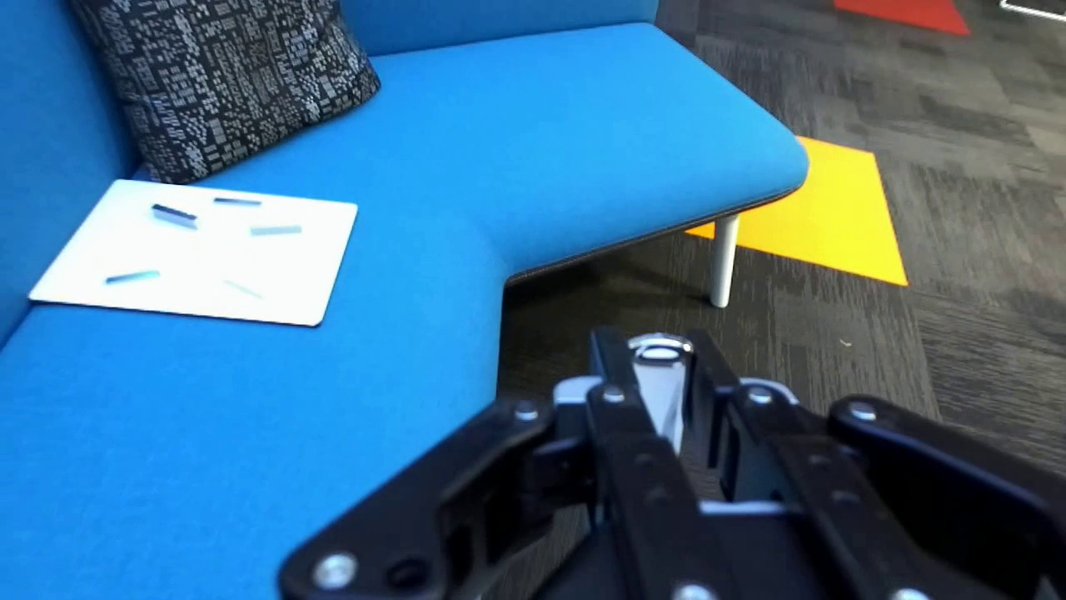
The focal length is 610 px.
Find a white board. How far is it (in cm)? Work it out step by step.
Pixel: (217, 251)
Endpoints: (70, 240), (339, 264)
Size in pixels = √((339 - 70)² + (264 - 240)²) = 270 px
Real size ≈ 28.9 cm
Distance = focal length · real size / size in pixels = 610 · 28.9 / 270 = 65.3 cm
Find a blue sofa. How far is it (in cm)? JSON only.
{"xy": [400, 376], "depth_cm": 63.9}
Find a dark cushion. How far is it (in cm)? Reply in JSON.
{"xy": [226, 76], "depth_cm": 75.5}
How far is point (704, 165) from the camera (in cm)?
95.3
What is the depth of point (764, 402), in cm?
12.4
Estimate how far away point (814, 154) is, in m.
1.785
